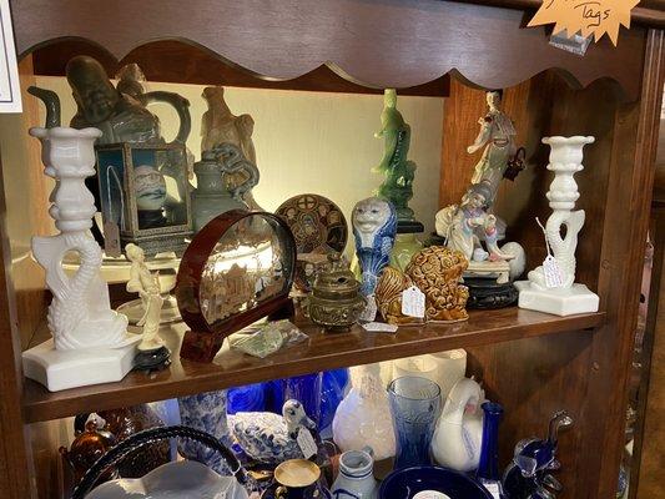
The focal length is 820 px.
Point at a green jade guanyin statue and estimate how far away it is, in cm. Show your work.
Position in the image: (398, 180)
Edge pixels: (389, 89), (406, 267)
Size in pixels = √((406 - 389)² + (267 - 89)²) = 179 px
Physical size ≈ 22.8 cm
Distance = focal length · physical size / size in pixels = 820 · 22.8 / 179 = 104.4 cm
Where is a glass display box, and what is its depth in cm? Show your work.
Position in the image: (144, 196)
Edge pixels: (130, 144), (159, 252)
Size in pixels = √((159 - 130)² + (252 - 144)²) = 112 px
Physical size ≈ 11.7 cm
Distance = focal length · physical size / size in pixels = 820 · 11.7 / 112 = 85.7 cm
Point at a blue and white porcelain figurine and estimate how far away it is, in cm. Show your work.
Position in the image: (373, 238)
Edge pixels: (369, 295), (376, 197)
Size in pixels = √((376 - 369)² + (295 - 197)²) = 98 px
Physical size ≈ 11.3 cm
Distance = focal length · physical size / size in pixels = 820 · 11.3 / 98 = 94.6 cm
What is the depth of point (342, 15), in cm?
77.9
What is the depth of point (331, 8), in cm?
77.4
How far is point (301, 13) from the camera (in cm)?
76.7
